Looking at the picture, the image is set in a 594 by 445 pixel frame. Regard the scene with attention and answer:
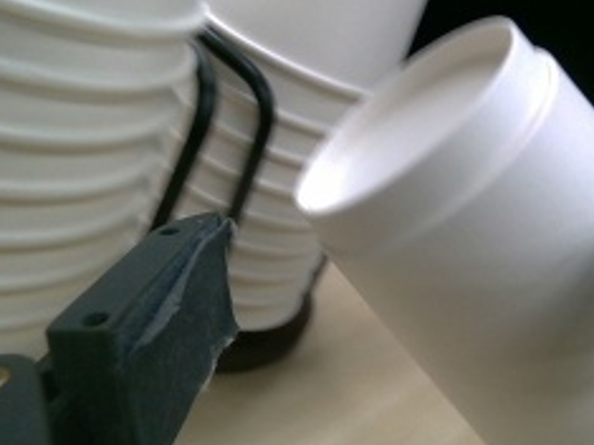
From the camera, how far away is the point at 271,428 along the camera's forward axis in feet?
0.767

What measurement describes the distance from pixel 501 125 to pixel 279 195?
5.51 inches

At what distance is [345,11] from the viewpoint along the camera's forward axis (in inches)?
7.39

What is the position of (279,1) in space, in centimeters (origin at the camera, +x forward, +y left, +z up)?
(19.0, 0.6, 7.6)

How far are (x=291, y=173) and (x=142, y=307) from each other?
5.61 inches

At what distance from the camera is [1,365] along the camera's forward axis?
7.2 centimetres

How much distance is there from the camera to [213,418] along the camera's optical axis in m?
0.229

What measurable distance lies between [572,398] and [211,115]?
12.5 cm

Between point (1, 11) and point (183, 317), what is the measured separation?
77 millimetres

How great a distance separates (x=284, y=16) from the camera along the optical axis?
0.190 meters

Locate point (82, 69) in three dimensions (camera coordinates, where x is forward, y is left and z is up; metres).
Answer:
(0.130, 0.047, 0.034)

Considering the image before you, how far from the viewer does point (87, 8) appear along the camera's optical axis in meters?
0.123

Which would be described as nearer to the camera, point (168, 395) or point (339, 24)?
point (168, 395)

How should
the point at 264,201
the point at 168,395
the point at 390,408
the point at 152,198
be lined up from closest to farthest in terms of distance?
the point at 168,395 → the point at 152,198 → the point at 264,201 → the point at 390,408

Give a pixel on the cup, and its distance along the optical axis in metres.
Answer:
(519,256), 0.102 metres

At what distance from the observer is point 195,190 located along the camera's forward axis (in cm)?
21.9

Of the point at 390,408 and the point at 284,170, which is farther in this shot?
the point at 390,408

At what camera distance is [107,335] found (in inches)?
2.67
